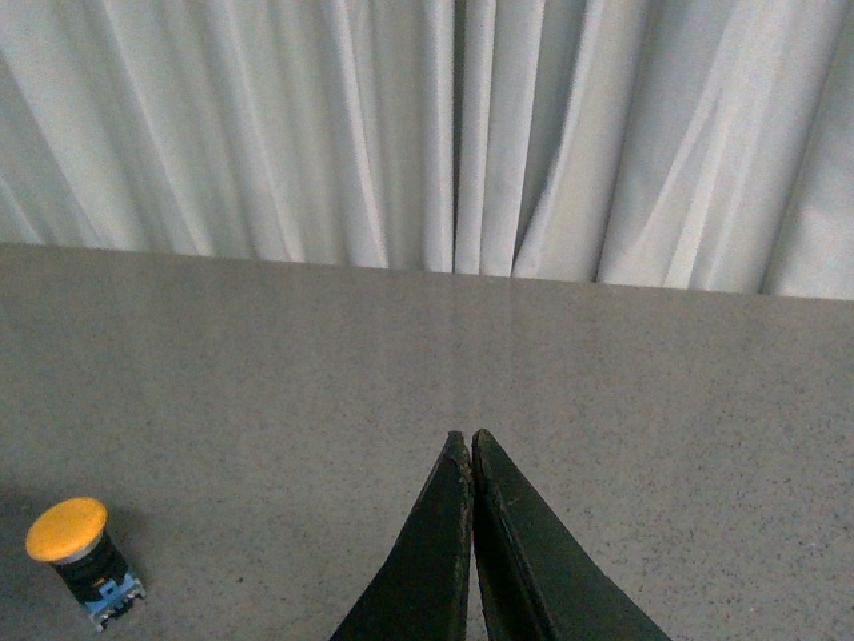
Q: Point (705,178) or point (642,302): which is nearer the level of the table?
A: point (642,302)
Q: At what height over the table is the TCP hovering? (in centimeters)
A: 23.3
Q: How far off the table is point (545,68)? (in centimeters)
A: 23.8
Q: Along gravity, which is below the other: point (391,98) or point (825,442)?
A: point (825,442)
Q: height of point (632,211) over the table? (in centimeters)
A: 9.7
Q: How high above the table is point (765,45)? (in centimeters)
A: 25.6
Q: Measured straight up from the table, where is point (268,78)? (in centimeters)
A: 22.7
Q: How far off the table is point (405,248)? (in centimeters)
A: 2.1
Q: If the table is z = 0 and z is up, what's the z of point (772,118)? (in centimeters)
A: 19.1
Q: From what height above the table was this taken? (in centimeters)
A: 30.6
